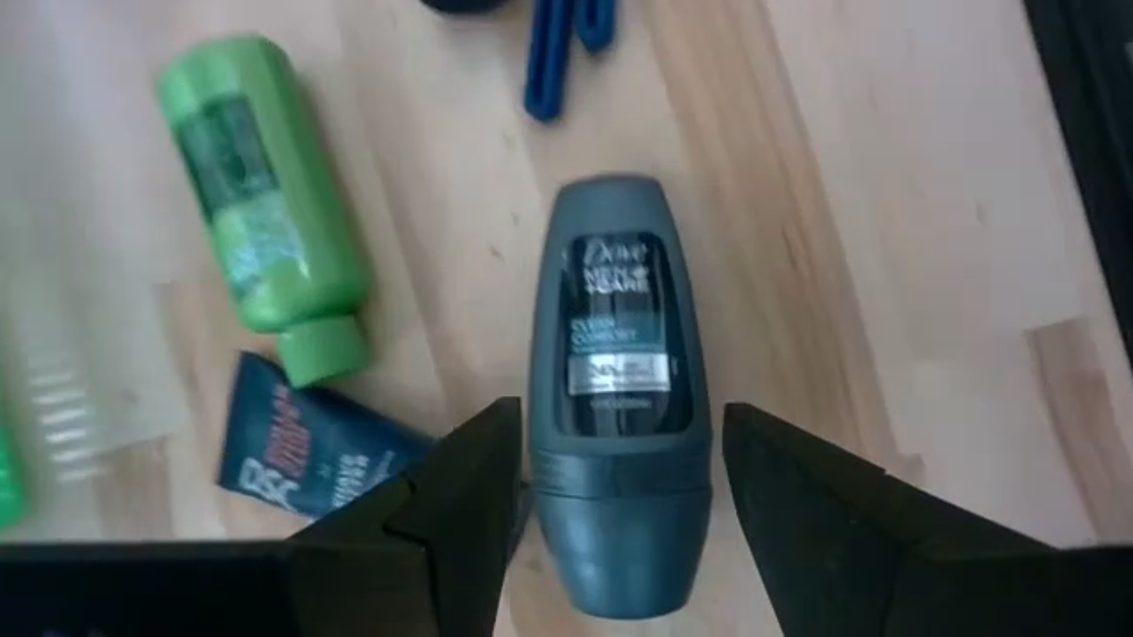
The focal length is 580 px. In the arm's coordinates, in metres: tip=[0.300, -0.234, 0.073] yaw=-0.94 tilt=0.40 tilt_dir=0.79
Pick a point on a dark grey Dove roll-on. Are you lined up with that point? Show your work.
Dark grey Dove roll-on: at (611, 372)
Going straight down, the gripper lands at: (623, 410)
Gap right in the picture ≈ -0.002 m
Gap up in the picture ≈ 0.009 m
Picture right, in the arm's axes = (cos(yaw), sin(yaw)) = (cos(-0.94), sin(-0.94)) = (0.590, -0.808)
Picture up, in the arm's axes = (-sin(yaw), cos(yaw)) = (0.808, 0.590)
Move = gap right · picture right + gap up · picture up = -0.002 · (0.590, -0.808) + 0.009 · (0.808, 0.590) = (0.006, 0.007) m
Goal = tip + move = (0.300, -0.234) + (0.006, 0.007) = (0.306, -0.227) m
Distance to move = √(0.006² + 0.007²) = 0.009 m
Lined up (within 0.02 m)? 0.009 < 0.02, so yes
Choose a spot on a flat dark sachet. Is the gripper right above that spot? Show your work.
Flat dark sachet: at (301, 464)
Going straight down, the gripper lands at: (623, 410)
Gap right in the picture ≈ -0.096 m
Gap up in the picture ≈ -0.019 m
Picture right, in the arm's axes = (cos(yaw), sin(yaw)) = (cos(-0.94), sin(-0.94)) = (0.590, -0.808)
Picture up, in the arm's axes = (-sin(yaw), cos(yaw)) = (0.808, 0.590)
Move = gap right · picture right + gap up · picture up = -0.096 · (0.590, -0.808) + (-0.019) · (0.808, 0.590) = (-0.072, 0.066) m
Goal = tip + move = (0.300, -0.234) + (-0.072, 0.066) = (0.228, -0.168) m
Distance to move = √((-0.072)² + 0.066²) = 0.098 m
Lined up (within 0.02 m)? 0.098 ≥ 0.02, so no
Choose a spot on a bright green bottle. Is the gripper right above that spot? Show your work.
Bright green bottle: at (262, 204)
Going straight down, the gripper lands at: (623, 410)
Gap right in the picture ≈ -0.097 m
Gap up in the picture ≈ 0.055 m
Picture right, in the arm's axes = (cos(yaw), sin(yaw)) = (cos(-0.94), sin(-0.94)) = (0.590, -0.808)
Picture up, in the arm's axes = (-sin(yaw), cos(yaw)) = (0.808, 0.590)
Move = gap right · picture right + gap up · picture up = -0.097 · (0.590, -0.808) + 0.055 · (0.808, 0.590) = (-0.013, 0.111) m
Goal = tip + move = (0.300, -0.234) + (-0.013, 0.111) = (0.287, -0.123) m
Distance to move = √((-0.013)² + 0.111²) = 0.112 m
Lined up (within 0.02 m)? 0.112 ≥ 0.02, so no
